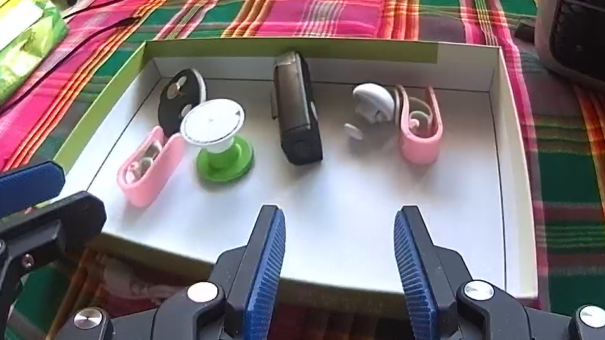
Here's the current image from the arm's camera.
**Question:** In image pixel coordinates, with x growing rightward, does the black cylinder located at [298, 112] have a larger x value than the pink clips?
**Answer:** Yes.

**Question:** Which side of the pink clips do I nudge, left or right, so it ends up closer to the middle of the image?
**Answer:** Left.

